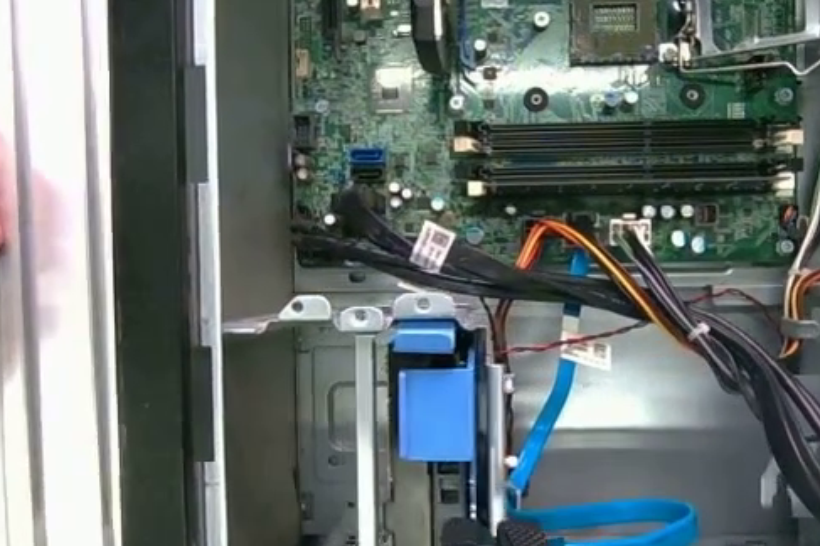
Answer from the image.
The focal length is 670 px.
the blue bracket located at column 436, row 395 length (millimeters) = 40
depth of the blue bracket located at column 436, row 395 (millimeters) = 190
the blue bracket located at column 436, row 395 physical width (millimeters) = 22
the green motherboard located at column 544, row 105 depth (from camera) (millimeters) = 325
